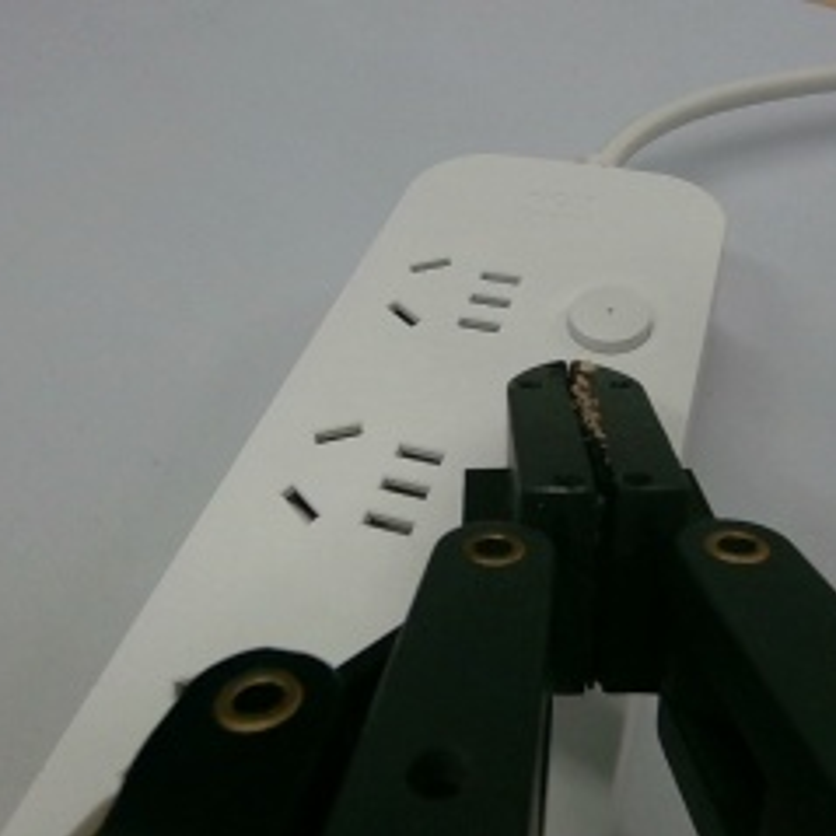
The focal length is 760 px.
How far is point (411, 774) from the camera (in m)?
0.05
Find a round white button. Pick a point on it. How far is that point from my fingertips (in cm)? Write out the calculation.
Where the fingertips would meet: at (562, 463), depth ≈ 11.2 cm
Round white button: at (610, 323), depth ≈ 12.8 cm
Forward = object depth - fingertip depth = 12.8 - 11.2 = 1.6 cm
Right of the fingertips ≈ 0.9 cm
Down from the fingertips ≈ -2.3 cm
Distance = √(forward² + right² + down²) = √(1.6² + 0.9² + (-2.3)²) = 2.9 cm
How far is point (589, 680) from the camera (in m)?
0.08
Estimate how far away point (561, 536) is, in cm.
7.8
